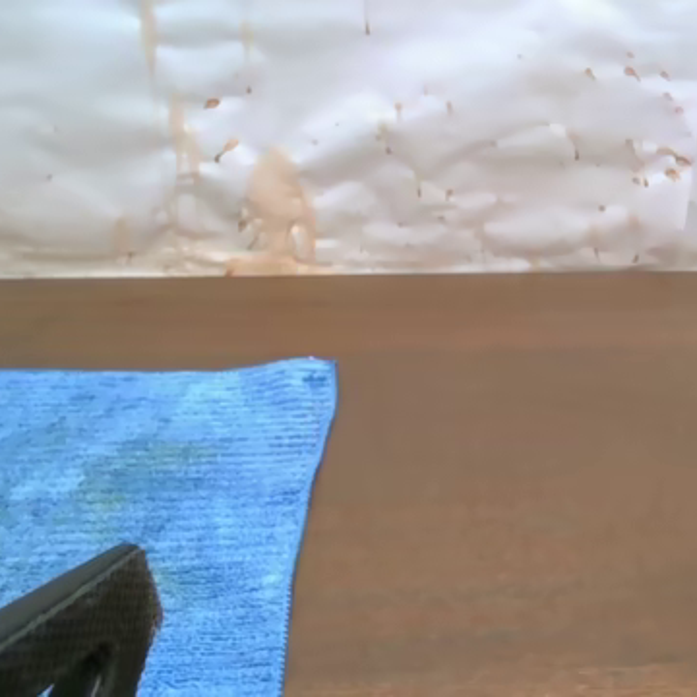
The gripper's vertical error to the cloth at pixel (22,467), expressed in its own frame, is 5.8 inches down.
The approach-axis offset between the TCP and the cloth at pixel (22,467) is 8.1 inches.
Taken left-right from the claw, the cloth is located 10.1 inches left.
